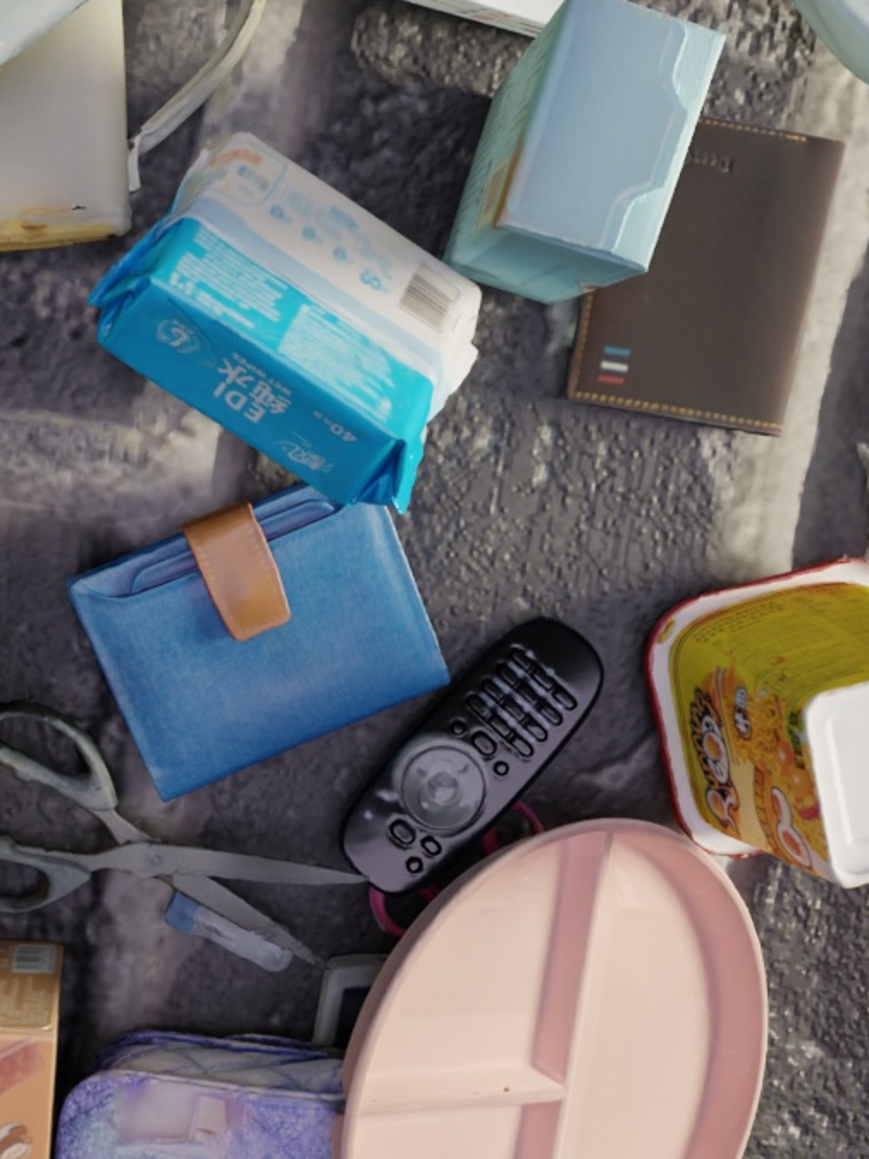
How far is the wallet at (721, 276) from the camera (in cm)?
64.3
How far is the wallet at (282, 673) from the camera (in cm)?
64.0
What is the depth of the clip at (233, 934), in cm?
66.8
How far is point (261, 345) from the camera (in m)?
0.564
